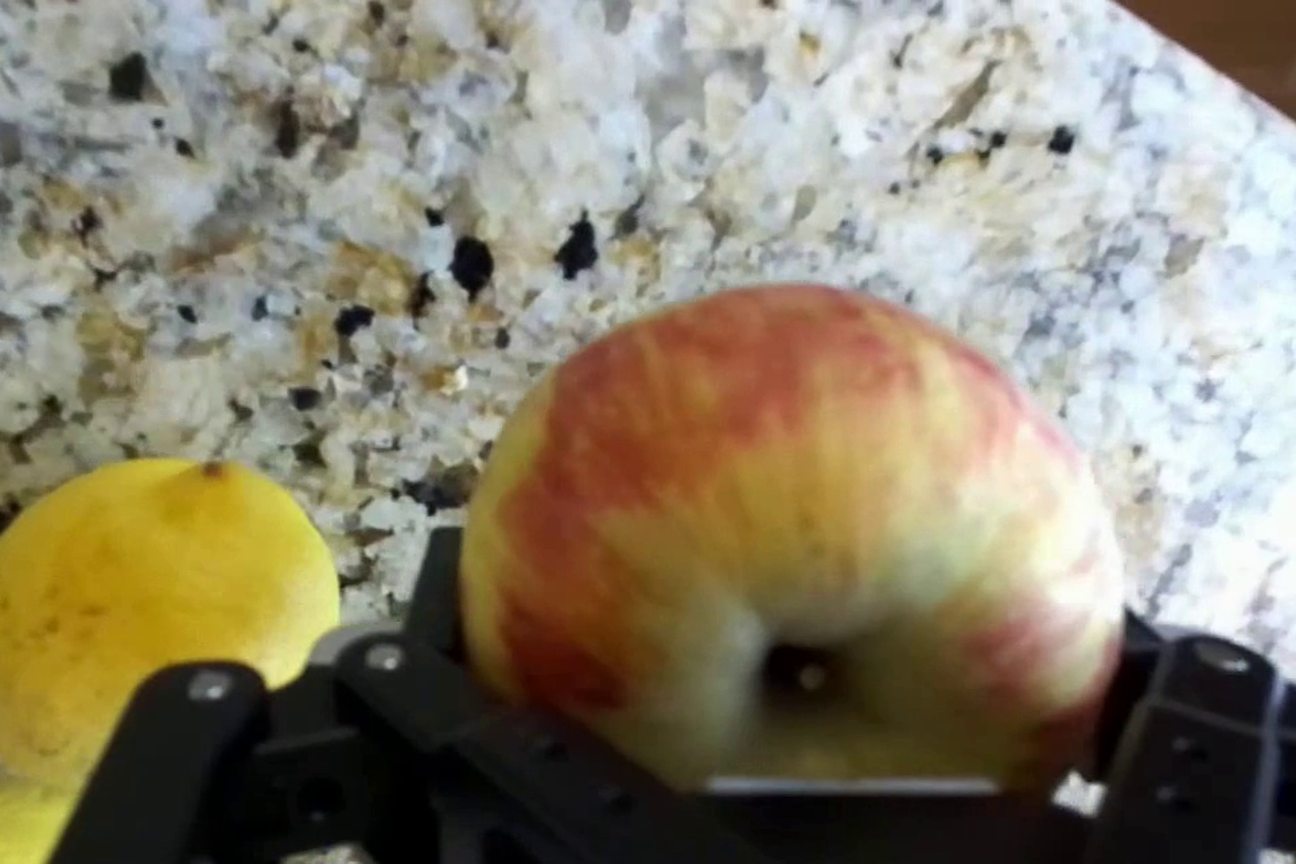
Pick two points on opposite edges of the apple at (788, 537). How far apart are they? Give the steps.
Real size ≈ 7.3 cm
Opposite edges: (463, 536), (1117, 539)
Apparent size = √((1117 - 463)² + (539 - 536)²) = 654 px
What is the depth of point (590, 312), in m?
0.21
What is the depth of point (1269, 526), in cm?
24.7
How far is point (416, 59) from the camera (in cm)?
18.5
